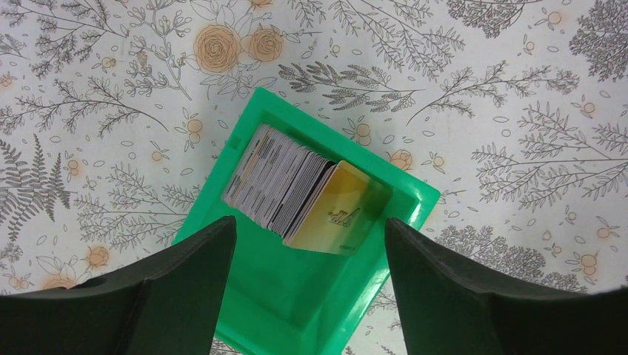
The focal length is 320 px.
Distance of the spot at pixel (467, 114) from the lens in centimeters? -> 24.6
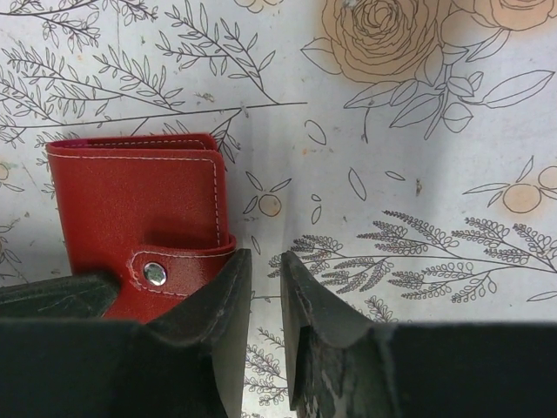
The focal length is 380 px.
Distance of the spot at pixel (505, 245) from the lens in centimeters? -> 13.6
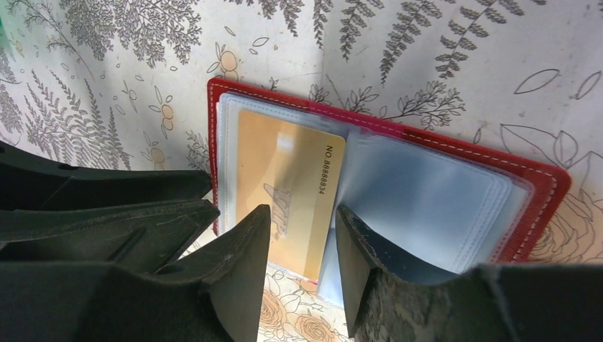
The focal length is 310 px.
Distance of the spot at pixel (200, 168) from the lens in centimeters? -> 19.7
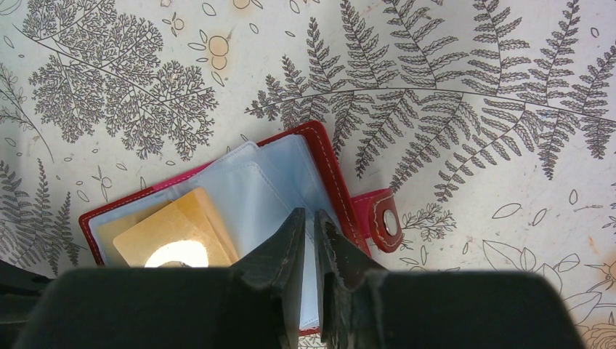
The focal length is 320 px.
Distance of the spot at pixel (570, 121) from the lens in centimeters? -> 12.9
